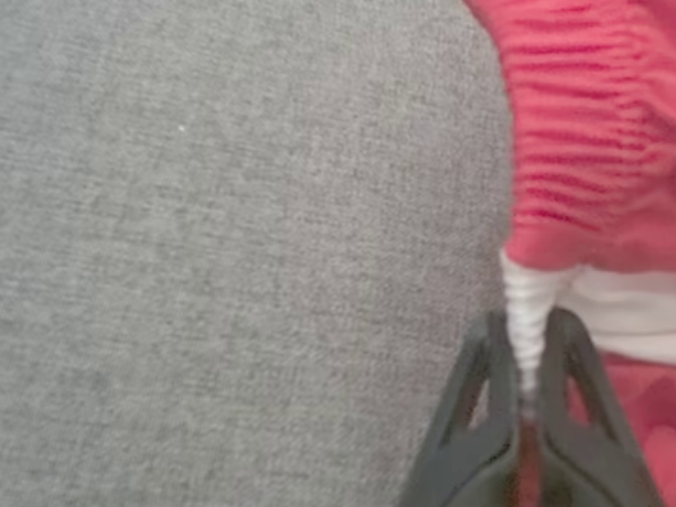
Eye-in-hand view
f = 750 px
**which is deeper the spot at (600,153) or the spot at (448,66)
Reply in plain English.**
The spot at (448,66), it's more distant.

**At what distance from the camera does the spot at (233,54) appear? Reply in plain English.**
It's about 0.167 m away.

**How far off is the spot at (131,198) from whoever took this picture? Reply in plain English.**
Close to 0.146 m.

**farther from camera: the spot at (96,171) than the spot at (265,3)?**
No.

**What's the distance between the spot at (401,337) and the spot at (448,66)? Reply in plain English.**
Just about 0.070 m.

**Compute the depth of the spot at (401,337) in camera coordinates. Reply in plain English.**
The spot at (401,337) sits about 0.137 m away.

